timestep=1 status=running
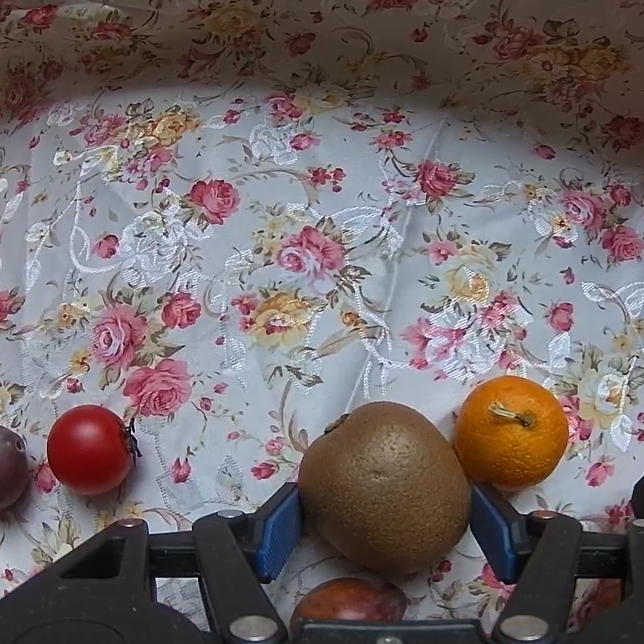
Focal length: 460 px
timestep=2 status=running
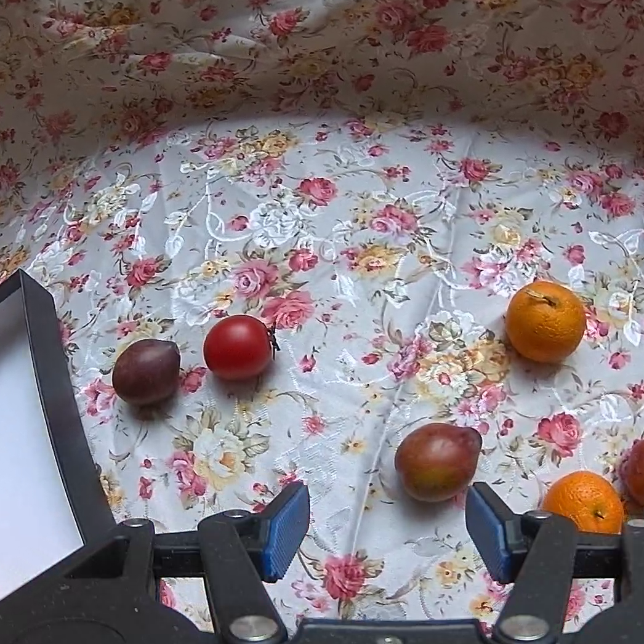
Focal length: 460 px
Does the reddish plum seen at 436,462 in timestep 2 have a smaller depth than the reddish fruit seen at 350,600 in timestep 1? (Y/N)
N.
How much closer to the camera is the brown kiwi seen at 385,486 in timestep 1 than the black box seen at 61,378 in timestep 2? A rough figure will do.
9 cm.
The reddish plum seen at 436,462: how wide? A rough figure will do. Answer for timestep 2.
4 cm.
